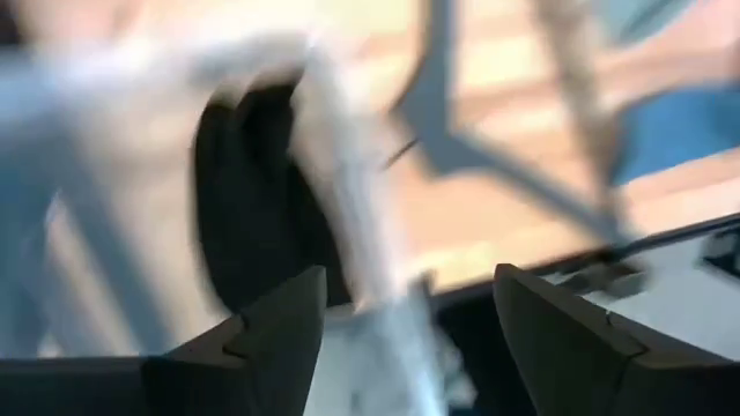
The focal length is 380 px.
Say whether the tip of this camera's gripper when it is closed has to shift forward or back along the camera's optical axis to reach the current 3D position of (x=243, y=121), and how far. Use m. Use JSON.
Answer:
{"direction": "forward", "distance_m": 0.156}

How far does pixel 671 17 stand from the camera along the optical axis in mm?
303

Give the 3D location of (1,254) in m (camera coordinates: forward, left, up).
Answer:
(0.293, 0.293, -0.034)

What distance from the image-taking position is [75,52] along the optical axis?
0.25 m

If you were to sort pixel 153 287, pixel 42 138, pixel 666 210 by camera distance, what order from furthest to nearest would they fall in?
pixel 666 210, pixel 153 287, pixel 42 138

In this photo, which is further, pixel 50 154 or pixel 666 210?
pixel 666 210

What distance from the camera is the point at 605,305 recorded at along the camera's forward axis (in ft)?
1.21

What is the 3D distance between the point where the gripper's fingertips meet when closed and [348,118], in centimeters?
21.1

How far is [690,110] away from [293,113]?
0.36 meters

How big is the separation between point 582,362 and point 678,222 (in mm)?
438

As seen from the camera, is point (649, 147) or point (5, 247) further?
point (649, 147)

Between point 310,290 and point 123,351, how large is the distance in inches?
13.93

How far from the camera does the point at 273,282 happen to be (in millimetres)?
315

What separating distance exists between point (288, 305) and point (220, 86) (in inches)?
9.55

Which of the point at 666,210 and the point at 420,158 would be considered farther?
the point at 666,210

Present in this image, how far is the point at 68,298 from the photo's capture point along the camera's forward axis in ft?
1.04

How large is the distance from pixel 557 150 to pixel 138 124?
1.139 ft

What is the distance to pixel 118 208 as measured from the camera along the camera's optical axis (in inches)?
11.55

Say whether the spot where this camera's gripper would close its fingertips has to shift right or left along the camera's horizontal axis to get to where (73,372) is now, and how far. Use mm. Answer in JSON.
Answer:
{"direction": "left", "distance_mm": 39}

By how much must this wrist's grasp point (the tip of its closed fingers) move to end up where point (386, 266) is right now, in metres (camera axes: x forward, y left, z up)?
(0.244, -0.003, -0.032)

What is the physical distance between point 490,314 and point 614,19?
0.960 ft

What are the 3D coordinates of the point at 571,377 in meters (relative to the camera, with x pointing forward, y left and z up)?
(0.071, -0.038, -0.032)

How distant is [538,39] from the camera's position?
0.30 m

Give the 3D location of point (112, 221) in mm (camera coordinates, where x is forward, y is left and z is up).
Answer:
(296, 208, -7)

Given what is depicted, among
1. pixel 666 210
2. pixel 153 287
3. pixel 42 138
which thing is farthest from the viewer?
pixel 666 210

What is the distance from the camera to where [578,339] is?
0.07 meters

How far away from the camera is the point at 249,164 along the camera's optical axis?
276 mm
